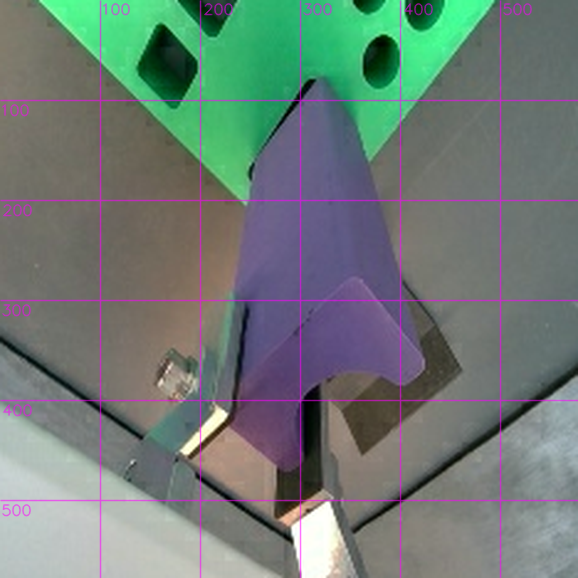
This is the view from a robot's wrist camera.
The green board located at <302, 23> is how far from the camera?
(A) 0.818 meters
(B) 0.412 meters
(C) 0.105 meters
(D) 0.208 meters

D

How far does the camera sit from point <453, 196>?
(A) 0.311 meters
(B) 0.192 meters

A

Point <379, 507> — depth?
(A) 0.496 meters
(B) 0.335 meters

A

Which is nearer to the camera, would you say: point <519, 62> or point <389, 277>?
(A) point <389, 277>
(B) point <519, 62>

A

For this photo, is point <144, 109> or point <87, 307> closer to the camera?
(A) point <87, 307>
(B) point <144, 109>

B

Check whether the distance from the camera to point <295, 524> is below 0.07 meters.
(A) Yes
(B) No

B

